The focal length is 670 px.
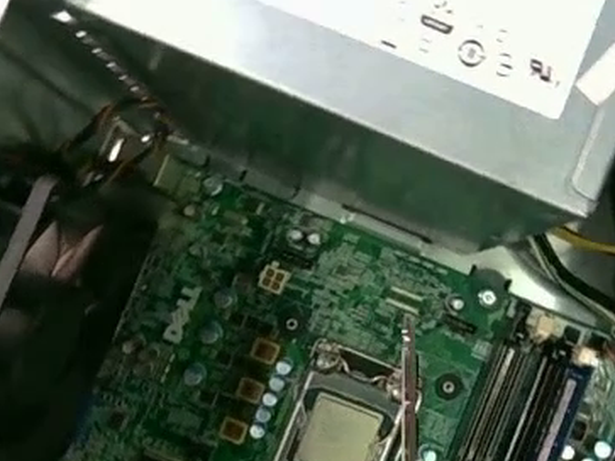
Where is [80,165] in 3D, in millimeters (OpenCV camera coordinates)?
(-77, -22, 240)

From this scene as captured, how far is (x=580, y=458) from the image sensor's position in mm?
280

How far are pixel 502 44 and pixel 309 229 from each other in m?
0.153

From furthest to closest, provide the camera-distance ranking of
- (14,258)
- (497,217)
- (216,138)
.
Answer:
(216,138)
(497,217)
(14,258)

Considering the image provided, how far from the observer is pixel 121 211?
0.757 feet

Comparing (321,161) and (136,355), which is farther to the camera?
(136,355)

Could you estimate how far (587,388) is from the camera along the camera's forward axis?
28.6cm

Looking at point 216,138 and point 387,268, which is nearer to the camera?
point 216,138

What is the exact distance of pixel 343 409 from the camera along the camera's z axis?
285mm

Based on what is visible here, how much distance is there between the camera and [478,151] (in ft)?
0.518

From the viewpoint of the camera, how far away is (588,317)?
294mm

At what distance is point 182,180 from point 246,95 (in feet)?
0.431

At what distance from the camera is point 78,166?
239mm

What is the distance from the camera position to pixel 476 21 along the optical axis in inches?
6.32

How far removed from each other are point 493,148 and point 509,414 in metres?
0.164

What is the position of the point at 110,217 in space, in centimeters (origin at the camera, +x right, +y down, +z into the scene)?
(-6.3, -0.4, 22.4)

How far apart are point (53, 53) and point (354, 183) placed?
10.3cm

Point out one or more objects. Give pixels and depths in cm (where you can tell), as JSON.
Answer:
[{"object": "silver power supply box", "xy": [392, 49], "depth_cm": 16.1}, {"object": "processor socket", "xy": [332, 439], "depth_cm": 28.4}, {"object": "long black memory sockets", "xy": [495, 421], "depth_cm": 28.1}, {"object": "memory stick", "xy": [409, 421]}]
